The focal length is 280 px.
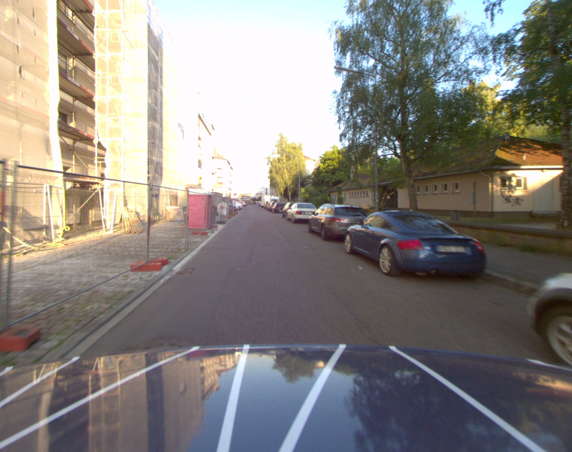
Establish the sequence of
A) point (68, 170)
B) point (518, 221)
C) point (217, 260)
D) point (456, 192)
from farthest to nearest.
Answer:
point (456, 192), point (518, 221), point (68, 170), point (217, 260)

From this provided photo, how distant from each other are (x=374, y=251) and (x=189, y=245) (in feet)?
22.8

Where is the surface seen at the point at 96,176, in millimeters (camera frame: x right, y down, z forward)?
(-10603, -2718, 14315)

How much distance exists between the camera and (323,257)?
8693mm

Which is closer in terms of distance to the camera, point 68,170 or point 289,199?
point 68,170

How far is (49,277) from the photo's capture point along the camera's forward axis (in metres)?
5.65

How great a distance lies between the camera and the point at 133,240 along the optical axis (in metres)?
11.2

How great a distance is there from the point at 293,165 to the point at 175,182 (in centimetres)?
3538

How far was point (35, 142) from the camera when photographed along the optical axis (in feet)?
32.3

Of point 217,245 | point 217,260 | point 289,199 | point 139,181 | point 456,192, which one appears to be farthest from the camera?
point 289,199

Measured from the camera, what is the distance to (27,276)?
5600 mm

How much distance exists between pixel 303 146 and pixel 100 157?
181 feet

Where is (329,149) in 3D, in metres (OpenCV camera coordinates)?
(9.31, -17.24, 64.60)

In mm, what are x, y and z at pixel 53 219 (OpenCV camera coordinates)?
(-8303, -184, 9021)

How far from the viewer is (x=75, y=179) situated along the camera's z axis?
1068cm

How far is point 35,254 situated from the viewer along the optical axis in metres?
7.36

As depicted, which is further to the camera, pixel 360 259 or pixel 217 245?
pixel 217 245

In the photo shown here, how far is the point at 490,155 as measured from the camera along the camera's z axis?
21.4m

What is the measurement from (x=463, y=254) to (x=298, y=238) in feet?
25.1

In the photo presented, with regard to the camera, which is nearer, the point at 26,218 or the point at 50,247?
the point at 50,247

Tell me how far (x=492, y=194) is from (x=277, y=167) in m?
44.0

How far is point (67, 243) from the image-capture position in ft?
30.7

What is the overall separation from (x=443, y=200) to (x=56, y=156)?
25468mm
